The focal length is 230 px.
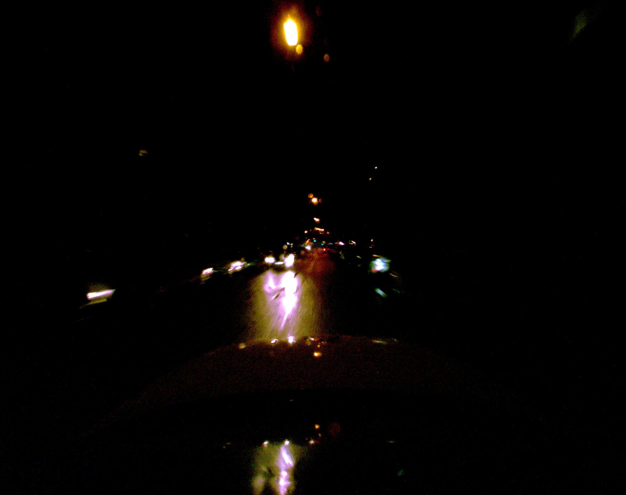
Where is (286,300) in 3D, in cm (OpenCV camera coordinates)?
(-90, 154, 673)

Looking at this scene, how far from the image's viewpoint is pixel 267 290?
7986 mm

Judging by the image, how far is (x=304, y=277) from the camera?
11916 mm

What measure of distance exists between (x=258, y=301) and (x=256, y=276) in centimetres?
581

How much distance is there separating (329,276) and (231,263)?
18.8 feet

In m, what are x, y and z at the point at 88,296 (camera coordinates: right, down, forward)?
(-4.92, 1.06, 5.02)

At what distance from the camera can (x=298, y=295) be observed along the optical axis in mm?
7382

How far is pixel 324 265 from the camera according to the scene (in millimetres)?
19407

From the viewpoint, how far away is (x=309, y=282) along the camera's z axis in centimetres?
1042

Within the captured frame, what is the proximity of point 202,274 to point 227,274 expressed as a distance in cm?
276

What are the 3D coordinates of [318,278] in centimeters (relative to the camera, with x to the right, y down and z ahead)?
(6, 155, 1151)

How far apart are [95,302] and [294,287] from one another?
5603mm

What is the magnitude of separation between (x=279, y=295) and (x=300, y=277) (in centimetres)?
457

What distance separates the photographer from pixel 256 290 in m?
8.28

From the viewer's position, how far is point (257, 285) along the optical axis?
31.0ft

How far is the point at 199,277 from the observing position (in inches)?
396

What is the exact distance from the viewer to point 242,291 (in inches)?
316
